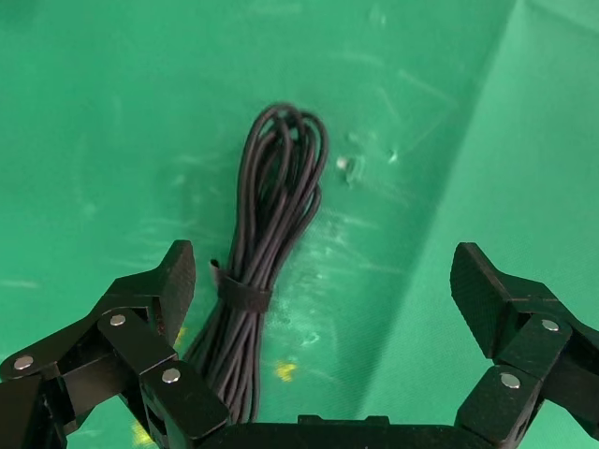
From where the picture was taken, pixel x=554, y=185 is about 8.4 in away.
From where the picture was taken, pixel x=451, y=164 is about 8.3 in away.
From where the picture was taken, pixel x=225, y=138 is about 8.2 in away.
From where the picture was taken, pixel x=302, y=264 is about 8.4 in away.
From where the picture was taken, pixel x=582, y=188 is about 8.4 in away.
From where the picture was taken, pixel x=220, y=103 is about 8.1 in away.
